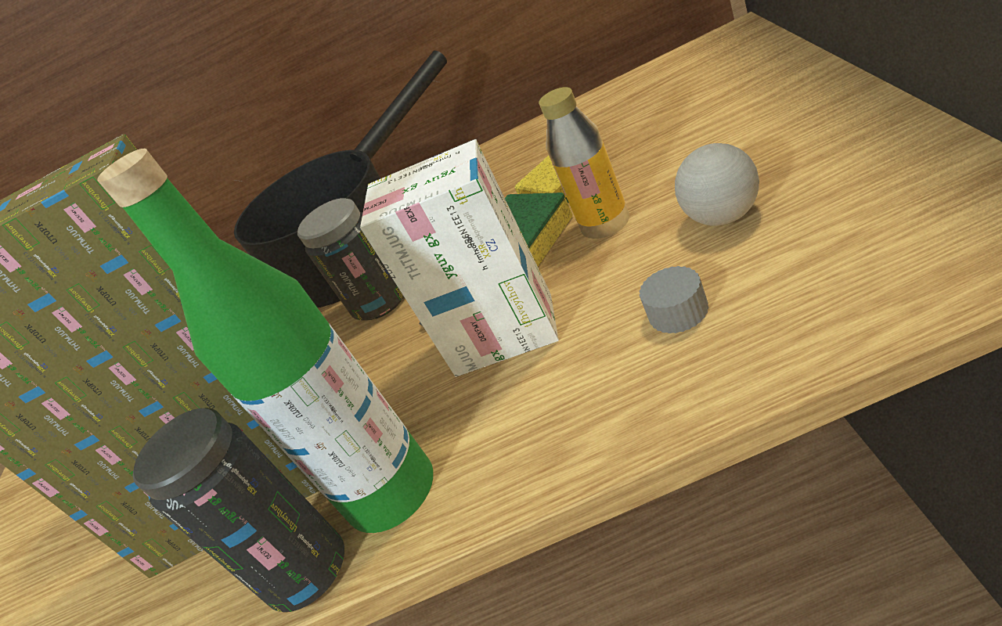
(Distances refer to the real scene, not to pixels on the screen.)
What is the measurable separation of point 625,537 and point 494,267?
918 millimetres

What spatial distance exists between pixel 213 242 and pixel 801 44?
26.84 inches

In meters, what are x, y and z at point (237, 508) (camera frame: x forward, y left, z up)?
(0.466, 0.162, -0.120)

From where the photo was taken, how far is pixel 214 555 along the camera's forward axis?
48.6cm

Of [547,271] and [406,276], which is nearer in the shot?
[406,276]

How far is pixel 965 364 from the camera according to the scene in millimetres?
818

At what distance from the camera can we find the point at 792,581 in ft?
3.875

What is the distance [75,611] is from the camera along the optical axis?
624 millimetres

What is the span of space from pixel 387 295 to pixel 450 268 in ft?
0.620

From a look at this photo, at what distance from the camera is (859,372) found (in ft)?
1.603

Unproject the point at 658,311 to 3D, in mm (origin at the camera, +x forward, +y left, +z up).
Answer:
(573, -119, 1)

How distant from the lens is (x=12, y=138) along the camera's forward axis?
96.7 centimetres

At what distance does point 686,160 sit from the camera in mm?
633

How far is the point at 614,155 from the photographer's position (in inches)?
32.20

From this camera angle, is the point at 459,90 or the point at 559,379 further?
the point at 459,90

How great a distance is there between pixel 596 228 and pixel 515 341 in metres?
0.152

